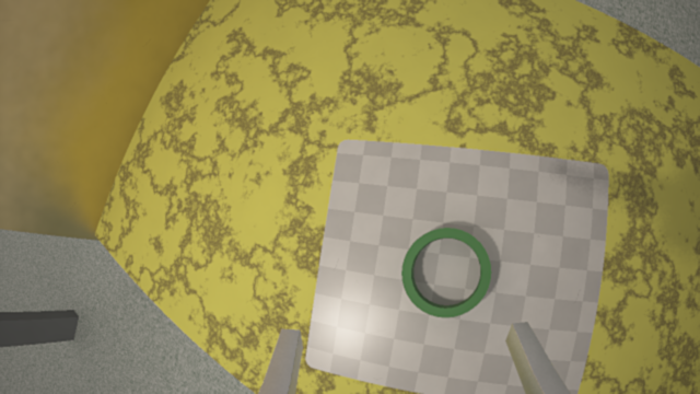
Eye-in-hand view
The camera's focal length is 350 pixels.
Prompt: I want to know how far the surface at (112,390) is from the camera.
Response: 66.1 inches

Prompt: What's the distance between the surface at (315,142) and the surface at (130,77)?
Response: 14.8 inches

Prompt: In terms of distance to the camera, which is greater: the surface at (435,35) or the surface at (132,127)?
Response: the surface at (132,127)

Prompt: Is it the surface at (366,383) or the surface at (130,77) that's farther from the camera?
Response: the surface at (130,77)

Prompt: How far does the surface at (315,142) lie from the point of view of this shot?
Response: 18.0 inches

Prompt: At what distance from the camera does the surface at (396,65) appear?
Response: 17.4 inches

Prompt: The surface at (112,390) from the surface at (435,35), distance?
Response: 99.3 inches

